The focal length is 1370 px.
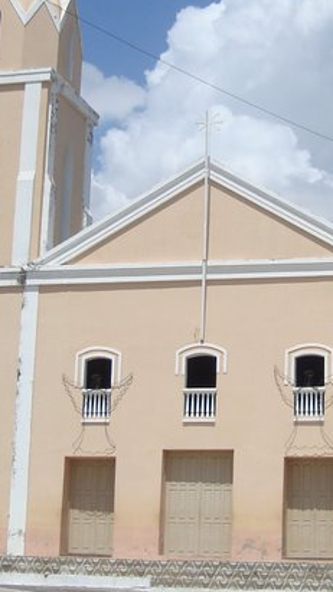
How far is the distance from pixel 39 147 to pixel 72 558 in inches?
310

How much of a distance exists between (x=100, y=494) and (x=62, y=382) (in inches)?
83.0

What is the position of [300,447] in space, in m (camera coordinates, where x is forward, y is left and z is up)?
(23.46, -2.28, -2.57)

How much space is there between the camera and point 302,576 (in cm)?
2064

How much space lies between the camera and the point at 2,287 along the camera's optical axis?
25.7 meters

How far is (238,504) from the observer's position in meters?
23.7

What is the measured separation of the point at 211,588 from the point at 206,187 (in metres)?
7.61

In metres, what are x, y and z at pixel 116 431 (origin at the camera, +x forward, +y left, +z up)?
(24.46, 0.88, -2.38)

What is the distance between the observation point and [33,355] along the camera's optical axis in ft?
82.8

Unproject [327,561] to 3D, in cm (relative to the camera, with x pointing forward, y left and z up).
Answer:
(2329, -272, -445)

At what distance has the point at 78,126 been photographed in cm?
2822

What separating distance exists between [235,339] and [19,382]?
410 centimetres

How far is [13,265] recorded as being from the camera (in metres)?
25.7

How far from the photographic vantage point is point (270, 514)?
2349 cm

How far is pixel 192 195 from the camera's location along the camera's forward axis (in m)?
25.2

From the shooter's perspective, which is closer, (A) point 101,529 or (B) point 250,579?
(B) point 250,579

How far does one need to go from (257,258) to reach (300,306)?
1.22 meters

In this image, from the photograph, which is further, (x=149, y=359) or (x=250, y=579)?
(x=149, y=359)

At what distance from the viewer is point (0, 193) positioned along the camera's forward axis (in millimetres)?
26439

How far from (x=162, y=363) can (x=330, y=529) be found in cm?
410
